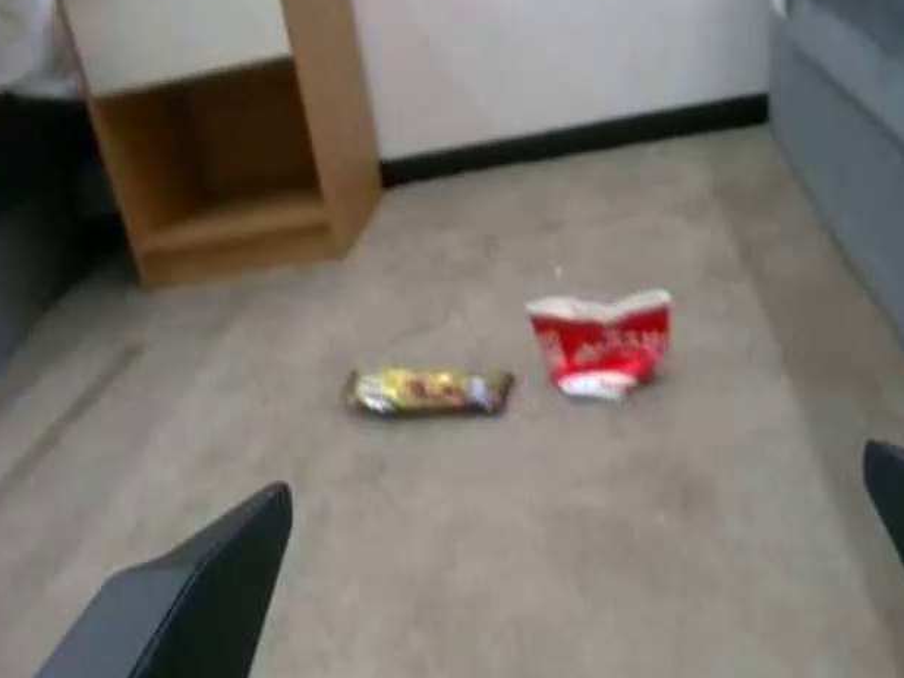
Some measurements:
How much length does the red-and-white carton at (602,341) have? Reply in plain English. The longest visible dimension of the red-and-white carton at (602,341) is 0.147m.
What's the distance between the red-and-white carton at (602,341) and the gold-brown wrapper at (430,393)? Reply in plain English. As the crow flies, the red-and-white carton at (602,341) to the gold-brown wrapper at (430,393) is 0.209m.
